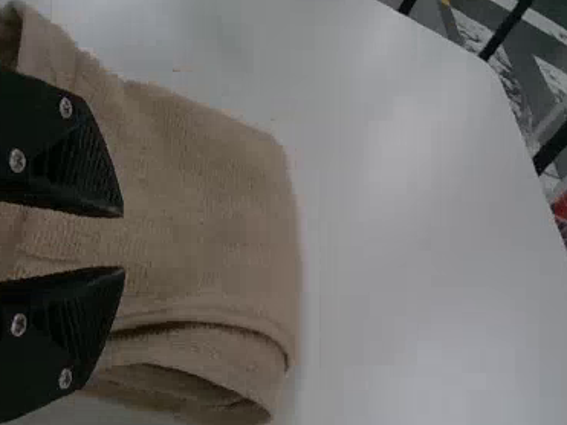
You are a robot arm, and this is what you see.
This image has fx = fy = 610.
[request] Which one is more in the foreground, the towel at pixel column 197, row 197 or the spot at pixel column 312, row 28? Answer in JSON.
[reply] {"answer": "towel at pixel column 197, row 197"}
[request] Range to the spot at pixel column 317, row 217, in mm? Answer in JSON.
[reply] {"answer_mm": 414}
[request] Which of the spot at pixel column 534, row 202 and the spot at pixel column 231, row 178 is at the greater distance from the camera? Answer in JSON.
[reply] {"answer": "spot at pixel column 534, row 202"}
